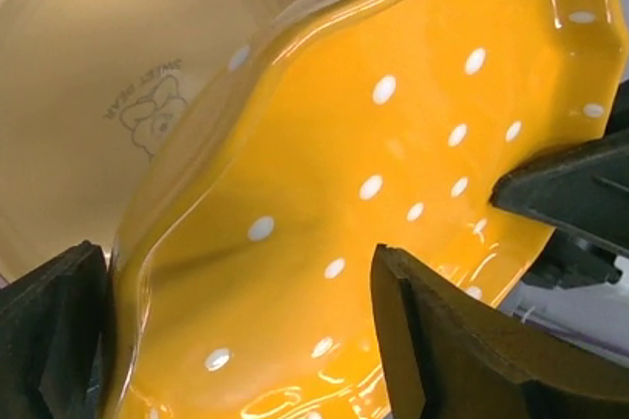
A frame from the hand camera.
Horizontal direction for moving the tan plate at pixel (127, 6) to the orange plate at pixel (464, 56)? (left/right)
Right
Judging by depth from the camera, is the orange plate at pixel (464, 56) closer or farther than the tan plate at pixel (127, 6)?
Closer
